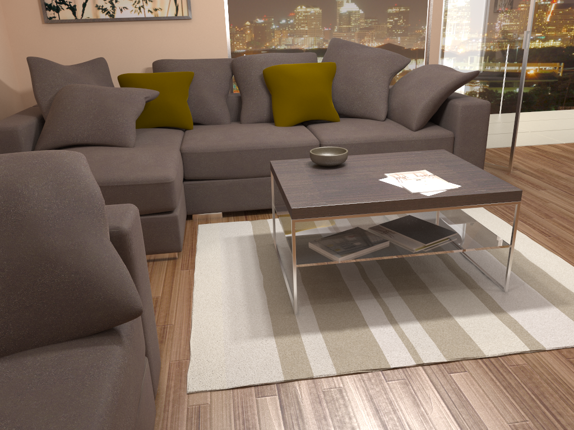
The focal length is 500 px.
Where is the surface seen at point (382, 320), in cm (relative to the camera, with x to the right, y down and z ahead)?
(45, 50, 235)

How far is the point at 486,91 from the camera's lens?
4607mm

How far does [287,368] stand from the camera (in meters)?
2.04

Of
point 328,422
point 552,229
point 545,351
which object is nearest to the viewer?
point 328,422

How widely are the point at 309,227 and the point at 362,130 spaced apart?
129 cm

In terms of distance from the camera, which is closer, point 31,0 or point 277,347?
point 277,347

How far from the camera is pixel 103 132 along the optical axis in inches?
132

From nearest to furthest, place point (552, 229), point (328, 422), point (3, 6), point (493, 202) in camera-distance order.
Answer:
point (328, 422) → point (493, 202) → point (552, 229) → point (3, 6)

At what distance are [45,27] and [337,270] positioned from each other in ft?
11.3

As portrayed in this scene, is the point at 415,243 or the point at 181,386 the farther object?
the point at 415,243

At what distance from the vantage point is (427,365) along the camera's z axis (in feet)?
6.70

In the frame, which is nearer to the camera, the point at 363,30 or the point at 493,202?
the point at 493,202

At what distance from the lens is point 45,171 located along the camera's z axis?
1445 mm

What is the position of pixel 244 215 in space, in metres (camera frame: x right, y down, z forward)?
(-0.32, 0.00, 3.73)

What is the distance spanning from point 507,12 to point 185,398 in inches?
161

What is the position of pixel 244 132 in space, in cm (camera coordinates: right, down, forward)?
(-32, -61, 371)

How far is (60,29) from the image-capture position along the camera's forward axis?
438 cm

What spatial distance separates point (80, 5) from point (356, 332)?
3.77 metres

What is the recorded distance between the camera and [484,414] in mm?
1780

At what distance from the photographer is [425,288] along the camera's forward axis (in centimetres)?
262

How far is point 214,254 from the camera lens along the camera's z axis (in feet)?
10.1

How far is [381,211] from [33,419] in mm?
1636

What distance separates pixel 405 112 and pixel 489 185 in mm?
1488
